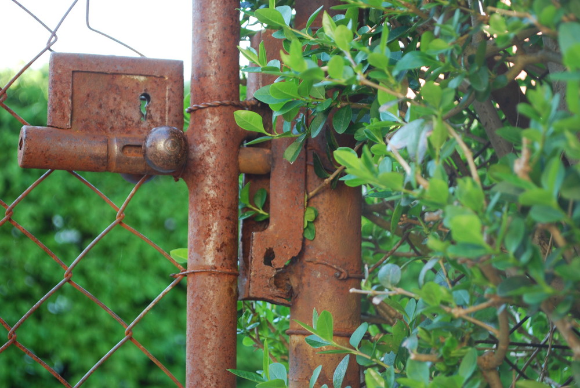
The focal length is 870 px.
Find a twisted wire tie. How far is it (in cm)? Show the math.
Pixel: (224, 104)
Edges: (185, 109), (260, 102)
Size in the image = √((260 - 185)² + (109 - 102)²) = 75 px
Physical size ≈ 7.9 cm
Distance from the camera = focal length × physical size / size in the image = 870 × 7.9 / 75 = 91.6 cm
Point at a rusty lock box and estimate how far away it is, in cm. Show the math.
Pixel: (109, 116)
Edges: (21, 129), (182, 105)
Size in the image = √((182 - 21)² + (129 - 105)²) = 163 px
Physical size ≈ 16.5 cm
Distance from the camera = focal length × physical size / size in the image = 870 × 16.5 / 163 = 88.1 cm
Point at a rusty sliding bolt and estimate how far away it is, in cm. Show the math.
Pixel: (119, 152)
Edges: (18, 147), (270, 160)
Size in the image = √((270 - 18)² + (160 - 147)²) = 252 px
Physical size ≈ 25.1 cm
Distance from the camera = focal length × physical size / size in the image = 870 × 25.1 / 252 = 86.7 cm
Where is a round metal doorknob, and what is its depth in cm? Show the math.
Pixel: (165, 149)
Edges: (164, 172), (166, 126)
Size in the image = √((166 - 164)² + (172 - 126)²) = 46 px
Physical size ≈ 4.6 cm
Distance from the camera = focal length × physical size / size in the image = 870 × 4.6 / 46 = 87.0 cm
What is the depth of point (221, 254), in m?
0.885
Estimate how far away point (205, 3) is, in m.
0.916
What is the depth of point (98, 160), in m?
0.872
